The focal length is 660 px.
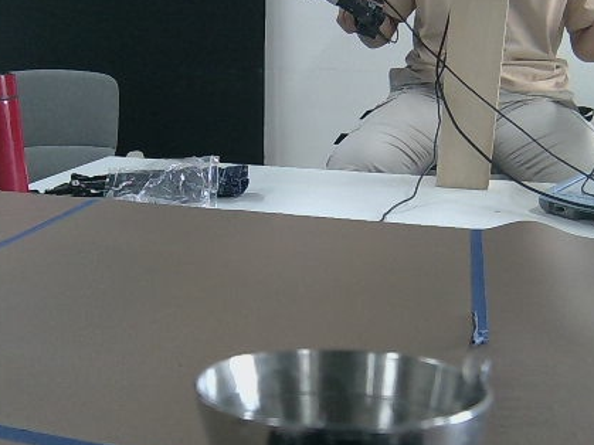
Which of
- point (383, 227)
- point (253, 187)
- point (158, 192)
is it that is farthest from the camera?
point (253, 187)

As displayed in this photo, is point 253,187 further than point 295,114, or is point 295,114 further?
point 295,114

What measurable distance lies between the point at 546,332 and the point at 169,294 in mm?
256

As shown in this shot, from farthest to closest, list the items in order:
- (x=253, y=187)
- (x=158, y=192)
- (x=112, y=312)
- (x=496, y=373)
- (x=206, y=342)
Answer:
(x=253, y=187)
(x=158, y=192)
(x=112, y=312)
(x=206, y=342)
(x=496, y=373)

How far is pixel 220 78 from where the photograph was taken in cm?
246.5

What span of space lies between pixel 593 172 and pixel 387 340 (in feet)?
3.423

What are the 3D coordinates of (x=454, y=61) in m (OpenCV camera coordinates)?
(0.271, -0.277, 1.164)

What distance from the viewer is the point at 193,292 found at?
1.559ft

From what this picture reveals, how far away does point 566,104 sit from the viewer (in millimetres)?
1524

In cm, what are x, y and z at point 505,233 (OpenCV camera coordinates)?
(19.0, 1.0, 60.8)

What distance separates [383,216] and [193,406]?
733 millimetres

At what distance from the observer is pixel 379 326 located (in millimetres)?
426

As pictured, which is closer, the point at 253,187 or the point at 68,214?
the point at 68,214

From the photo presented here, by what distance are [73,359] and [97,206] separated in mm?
338

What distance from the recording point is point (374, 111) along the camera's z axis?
5.035ft

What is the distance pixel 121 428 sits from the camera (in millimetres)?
313

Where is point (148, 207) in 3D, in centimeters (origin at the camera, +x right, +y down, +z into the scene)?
(-15.6, -1.6, 68.8)

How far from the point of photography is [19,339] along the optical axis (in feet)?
1.315

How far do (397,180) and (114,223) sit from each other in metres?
0.746

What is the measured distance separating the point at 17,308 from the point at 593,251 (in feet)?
1.517

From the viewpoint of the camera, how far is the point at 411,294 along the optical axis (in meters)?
0.477

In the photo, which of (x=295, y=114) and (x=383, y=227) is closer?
(x=383, y=227)

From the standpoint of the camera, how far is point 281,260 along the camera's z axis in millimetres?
542
